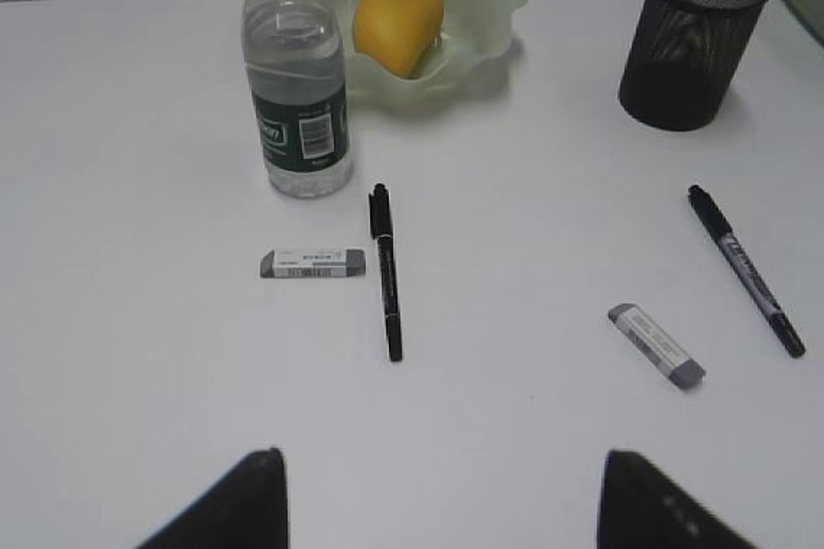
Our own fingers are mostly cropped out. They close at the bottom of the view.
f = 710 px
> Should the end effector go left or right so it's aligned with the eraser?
left
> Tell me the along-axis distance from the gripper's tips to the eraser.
Looks like 0.323m.
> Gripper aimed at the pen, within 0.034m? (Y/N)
N
